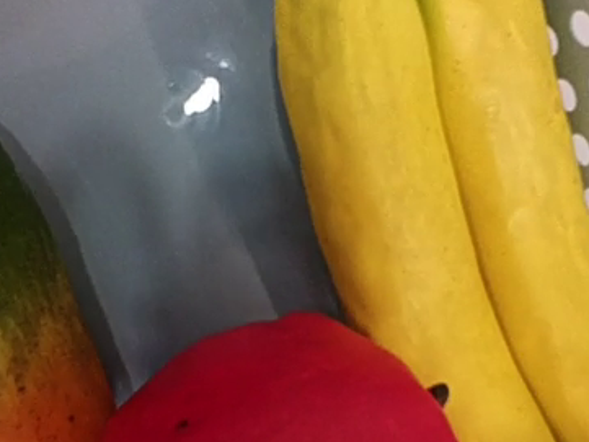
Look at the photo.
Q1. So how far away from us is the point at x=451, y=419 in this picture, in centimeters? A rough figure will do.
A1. 12 centimeters.

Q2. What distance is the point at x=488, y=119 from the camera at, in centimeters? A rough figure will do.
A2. 12 centimeters.

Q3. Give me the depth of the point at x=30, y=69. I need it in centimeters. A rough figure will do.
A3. 14 centimeters.

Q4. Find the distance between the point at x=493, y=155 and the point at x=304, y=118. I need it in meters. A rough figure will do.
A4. 0.04 meters.

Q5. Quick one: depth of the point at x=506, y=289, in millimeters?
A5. 123 millimeters.

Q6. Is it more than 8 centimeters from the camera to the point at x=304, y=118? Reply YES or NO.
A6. YES.

